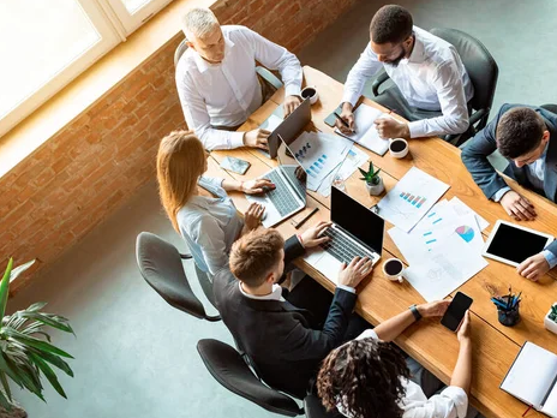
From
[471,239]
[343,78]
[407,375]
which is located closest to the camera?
[407,375]

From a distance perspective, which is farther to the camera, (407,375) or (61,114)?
(61,114)

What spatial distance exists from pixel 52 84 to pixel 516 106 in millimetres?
2870

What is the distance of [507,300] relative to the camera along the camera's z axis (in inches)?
99.7

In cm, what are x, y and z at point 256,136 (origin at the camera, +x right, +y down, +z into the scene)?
(-12, -38, 342)

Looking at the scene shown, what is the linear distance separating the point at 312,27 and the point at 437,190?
97.6 inches

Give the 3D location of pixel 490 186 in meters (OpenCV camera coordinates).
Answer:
(0.95, -0.10, 2.86)

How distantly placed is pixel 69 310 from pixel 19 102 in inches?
53.2

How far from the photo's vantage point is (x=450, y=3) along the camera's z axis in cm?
494

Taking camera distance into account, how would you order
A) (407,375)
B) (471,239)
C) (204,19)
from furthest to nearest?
(204,19) → (471,239) → (407,375)

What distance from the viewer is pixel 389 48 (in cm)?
313

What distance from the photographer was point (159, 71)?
4.32m

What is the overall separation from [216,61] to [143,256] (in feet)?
3.74

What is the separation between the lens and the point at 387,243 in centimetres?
289

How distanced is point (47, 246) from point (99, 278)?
43cm

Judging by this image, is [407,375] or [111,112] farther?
[111,112]

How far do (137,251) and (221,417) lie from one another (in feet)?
3.68

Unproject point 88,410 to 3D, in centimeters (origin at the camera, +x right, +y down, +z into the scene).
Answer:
(-110, 117, 382)

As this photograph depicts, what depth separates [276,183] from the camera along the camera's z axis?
326 cm

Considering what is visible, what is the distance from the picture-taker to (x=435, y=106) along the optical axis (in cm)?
356

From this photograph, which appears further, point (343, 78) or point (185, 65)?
point (343, 78)

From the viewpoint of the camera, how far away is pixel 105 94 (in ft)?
13.6

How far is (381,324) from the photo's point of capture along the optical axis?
2.60 m
